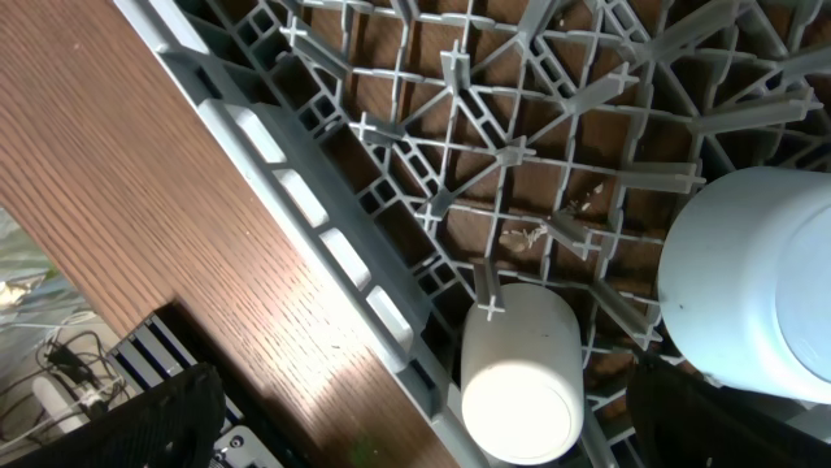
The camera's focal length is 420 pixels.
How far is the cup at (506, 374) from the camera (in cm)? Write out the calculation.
Real size ~ 6.0 cm
Edges: (461, 374), (582, 374)
Size in pixels = 582 - 461 = 121 px
Distance = focal length * real size / size in pixels = 420 * 6.0 / 121 = 20.8 cm
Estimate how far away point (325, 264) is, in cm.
20.6
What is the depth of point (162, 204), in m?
0.320
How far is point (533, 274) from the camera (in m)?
0.285
